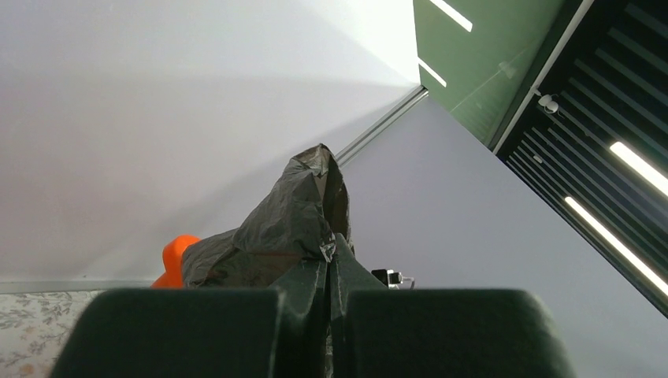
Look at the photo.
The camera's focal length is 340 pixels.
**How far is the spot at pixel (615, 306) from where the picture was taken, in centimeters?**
Around 75.0 cm.

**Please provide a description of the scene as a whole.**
A crumpled, dark plastic bag is at the tips of two black gripper fingers in the foreground, beside a partly hidden orange object. Large, plain pale panels fill much of the background, and a speckled surface is visible at the lower left. At the upper right are a greenish panel and a dark slatted ceiling with bright strip lights.

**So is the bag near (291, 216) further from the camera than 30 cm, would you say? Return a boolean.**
False

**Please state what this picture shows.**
The picture shows a dark, crumpled plastic bag at the tips of a gripper's two black fingers, with an orange object partly visible behind it.

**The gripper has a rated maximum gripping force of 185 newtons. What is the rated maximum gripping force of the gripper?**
The gripper's rated maximum gripping force is 185 newtons.

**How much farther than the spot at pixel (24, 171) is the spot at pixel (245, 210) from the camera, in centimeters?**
The spot at pixel (245, 210) is 48.2 cm farther back.

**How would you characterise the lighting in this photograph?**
Bright, artificial indoor lighting.

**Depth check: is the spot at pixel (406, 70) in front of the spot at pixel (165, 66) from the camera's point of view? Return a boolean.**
False

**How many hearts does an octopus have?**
An octopus has three hearts.

